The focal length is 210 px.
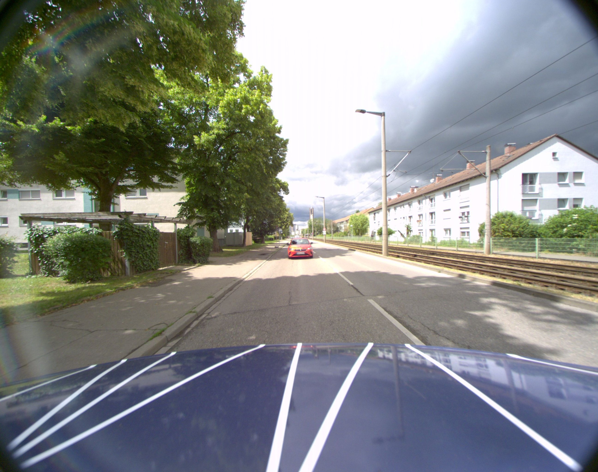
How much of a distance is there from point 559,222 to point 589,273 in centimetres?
849

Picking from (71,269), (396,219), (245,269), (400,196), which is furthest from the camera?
(400,196)

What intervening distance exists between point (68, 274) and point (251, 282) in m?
5.33

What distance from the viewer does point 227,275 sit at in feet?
30.3

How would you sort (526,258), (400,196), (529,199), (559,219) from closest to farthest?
(526,258), (559,219), (529,199), (400,196)

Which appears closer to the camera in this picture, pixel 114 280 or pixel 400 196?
pixel 114 280

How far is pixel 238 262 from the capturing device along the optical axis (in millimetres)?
13337

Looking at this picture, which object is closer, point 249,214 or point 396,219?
point 249,214

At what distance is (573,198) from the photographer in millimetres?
22161

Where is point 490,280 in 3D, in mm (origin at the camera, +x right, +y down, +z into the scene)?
(6807, 1499, 7526)

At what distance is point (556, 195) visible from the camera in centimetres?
2217

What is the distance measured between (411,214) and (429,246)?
18129 millimetres

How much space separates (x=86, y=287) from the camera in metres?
6.53

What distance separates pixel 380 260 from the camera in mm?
13169

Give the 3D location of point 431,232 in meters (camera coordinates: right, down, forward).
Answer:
(21.80, -1.00, 35.00)

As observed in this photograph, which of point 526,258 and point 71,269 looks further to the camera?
point 526,258

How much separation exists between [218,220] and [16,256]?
9.09m

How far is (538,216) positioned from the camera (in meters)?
22.2

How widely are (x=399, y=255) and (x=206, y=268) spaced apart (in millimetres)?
14349

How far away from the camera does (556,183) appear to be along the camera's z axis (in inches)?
875

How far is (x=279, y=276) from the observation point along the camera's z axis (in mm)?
8884

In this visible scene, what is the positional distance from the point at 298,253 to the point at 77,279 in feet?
34.9

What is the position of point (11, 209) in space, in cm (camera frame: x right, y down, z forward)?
(-2878, -284, 2096)
